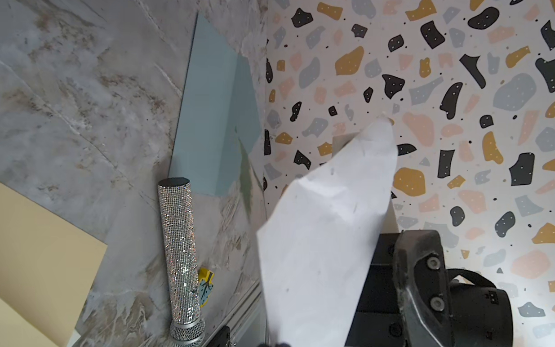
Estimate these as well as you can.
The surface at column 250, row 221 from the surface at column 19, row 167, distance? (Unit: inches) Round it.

17

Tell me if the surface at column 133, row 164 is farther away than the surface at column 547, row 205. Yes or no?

no

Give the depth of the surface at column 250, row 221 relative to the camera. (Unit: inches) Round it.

24

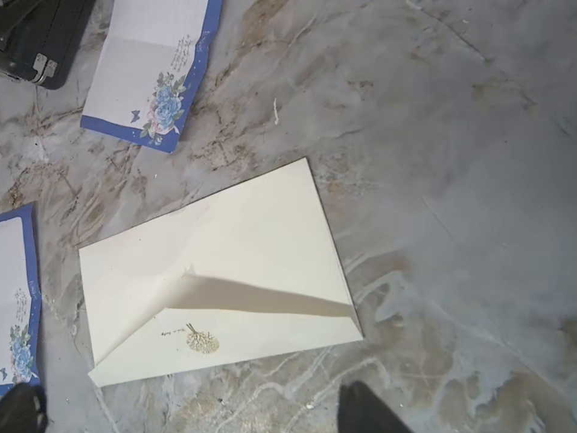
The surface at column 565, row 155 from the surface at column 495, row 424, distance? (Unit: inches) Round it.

5

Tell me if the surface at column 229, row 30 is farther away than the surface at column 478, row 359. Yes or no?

yes

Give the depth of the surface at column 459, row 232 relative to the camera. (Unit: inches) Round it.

10

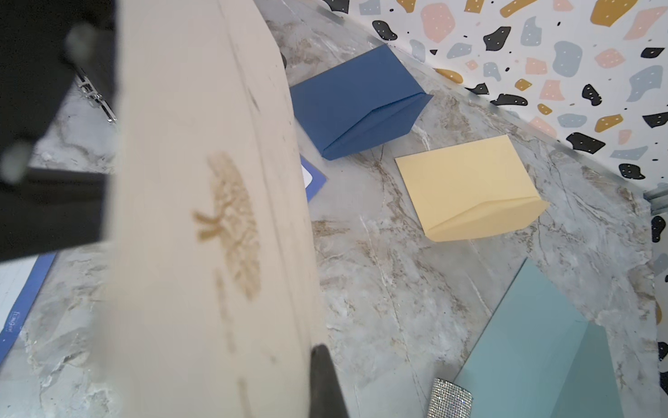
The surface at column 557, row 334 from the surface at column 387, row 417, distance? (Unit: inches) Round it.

10

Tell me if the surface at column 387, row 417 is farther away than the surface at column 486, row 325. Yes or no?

no

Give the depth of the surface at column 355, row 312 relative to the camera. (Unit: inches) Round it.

15

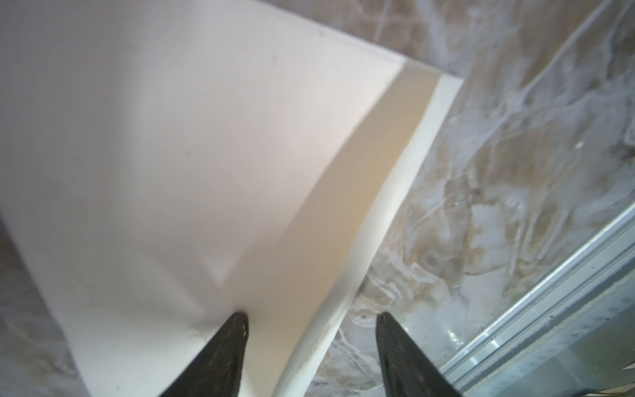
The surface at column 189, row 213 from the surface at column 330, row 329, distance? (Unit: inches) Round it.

3

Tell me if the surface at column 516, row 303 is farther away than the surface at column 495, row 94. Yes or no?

yes

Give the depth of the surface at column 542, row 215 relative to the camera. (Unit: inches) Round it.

4

